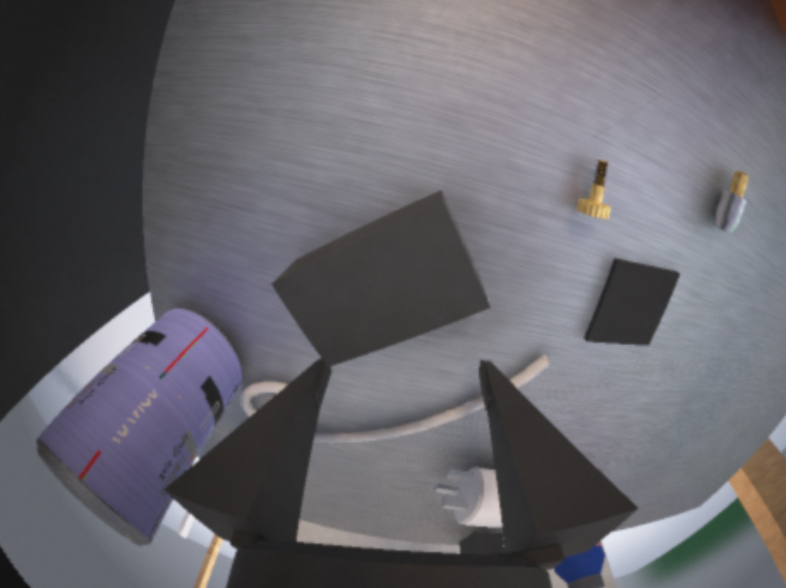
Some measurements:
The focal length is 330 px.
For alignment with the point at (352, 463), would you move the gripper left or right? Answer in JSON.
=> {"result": "left"}
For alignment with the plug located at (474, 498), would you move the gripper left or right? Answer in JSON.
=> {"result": "right"}
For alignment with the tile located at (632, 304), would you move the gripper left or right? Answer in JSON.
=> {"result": "right"}
